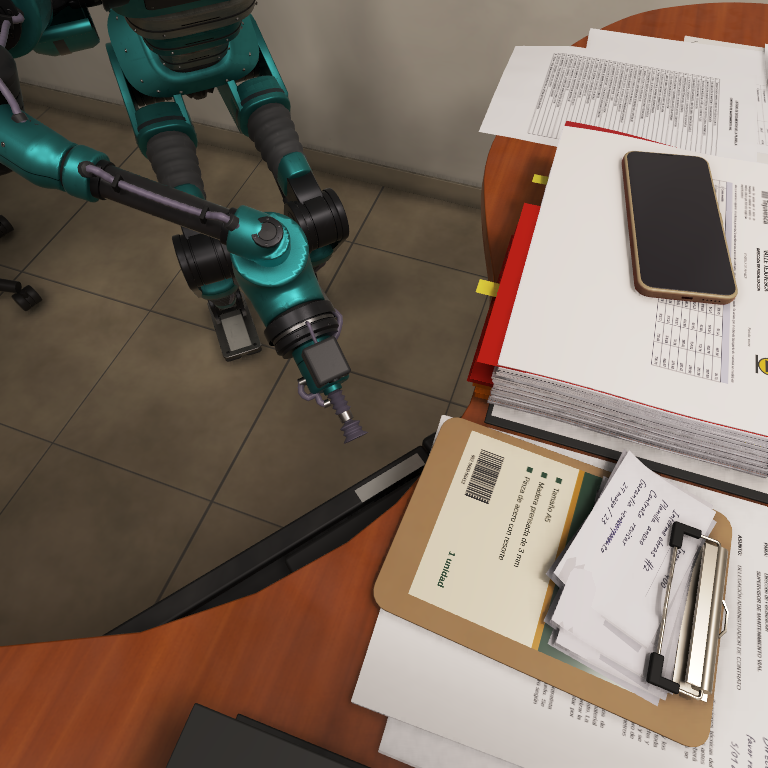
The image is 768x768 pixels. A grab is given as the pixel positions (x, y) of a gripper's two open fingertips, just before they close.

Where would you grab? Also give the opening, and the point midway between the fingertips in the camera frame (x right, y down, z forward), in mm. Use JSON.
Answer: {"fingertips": [[618, 219], [727, 229]], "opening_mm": 90, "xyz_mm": [246, -136, 492]}

